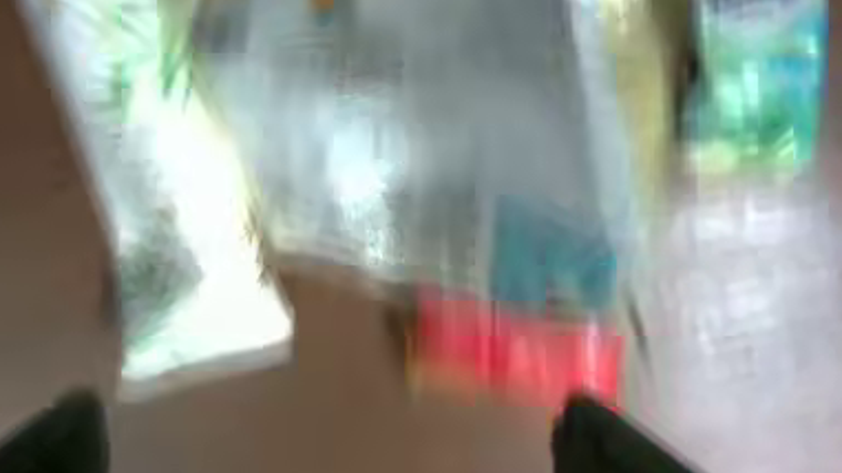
Q: Q: how far are the fingertips from the teal packet at (763, 1)? Report lengths in centimetres. Leave out the unit.
A: 25.4
